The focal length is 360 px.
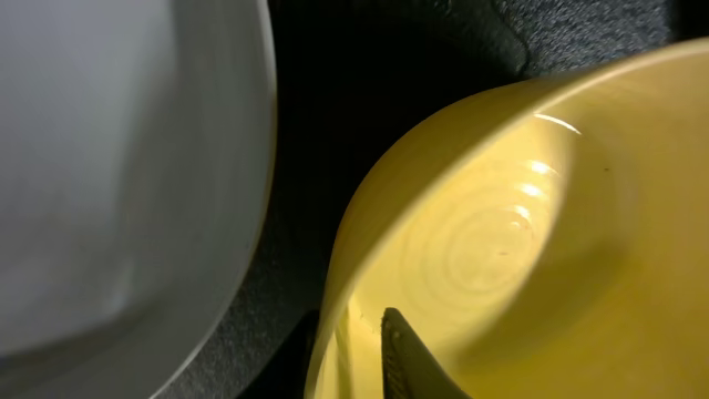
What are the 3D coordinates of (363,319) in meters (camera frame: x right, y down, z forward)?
(0.003, 0.040, 0.120)

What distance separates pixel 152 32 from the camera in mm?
75

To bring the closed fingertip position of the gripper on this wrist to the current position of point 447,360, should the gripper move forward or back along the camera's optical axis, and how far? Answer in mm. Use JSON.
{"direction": "forward", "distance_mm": 39}

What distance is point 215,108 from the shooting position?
0.270ft

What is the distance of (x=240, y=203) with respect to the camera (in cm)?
9.3

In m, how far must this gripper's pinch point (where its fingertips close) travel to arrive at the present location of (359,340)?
0.029

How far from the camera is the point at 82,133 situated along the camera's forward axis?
0.262ft

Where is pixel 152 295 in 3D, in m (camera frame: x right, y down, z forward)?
(-0.056, 0.026, 0.099)

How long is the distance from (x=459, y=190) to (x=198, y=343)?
9.2 centimetres

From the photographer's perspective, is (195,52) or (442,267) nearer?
(195,52)

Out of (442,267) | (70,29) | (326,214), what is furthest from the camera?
(442,267)

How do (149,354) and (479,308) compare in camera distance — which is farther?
(479,308)

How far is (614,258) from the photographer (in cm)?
13.4

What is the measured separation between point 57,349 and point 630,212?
0.187m

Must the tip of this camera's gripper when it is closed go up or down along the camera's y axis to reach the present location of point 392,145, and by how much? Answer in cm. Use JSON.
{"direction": "up", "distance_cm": 4.8}

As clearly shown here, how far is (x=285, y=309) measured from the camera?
0.110 meters

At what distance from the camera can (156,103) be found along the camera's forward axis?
0.262 feet

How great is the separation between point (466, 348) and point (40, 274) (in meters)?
0.137

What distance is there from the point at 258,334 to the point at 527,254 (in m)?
0.097

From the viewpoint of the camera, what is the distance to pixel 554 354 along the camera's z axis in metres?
0.142

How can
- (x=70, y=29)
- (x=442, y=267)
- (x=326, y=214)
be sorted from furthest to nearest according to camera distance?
1. (x=442, y=267)
2. (x=326, y=214)
3. (x=70, y=29)

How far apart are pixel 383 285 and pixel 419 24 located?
0.077 m

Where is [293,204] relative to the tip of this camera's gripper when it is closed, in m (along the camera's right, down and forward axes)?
(-0.016, -0.033, 0.003)

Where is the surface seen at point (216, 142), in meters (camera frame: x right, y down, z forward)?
(-0.033, -0.014, 0.085)

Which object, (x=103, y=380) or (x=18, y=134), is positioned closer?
(x=18, y=134)

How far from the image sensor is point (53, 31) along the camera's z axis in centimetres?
7.2
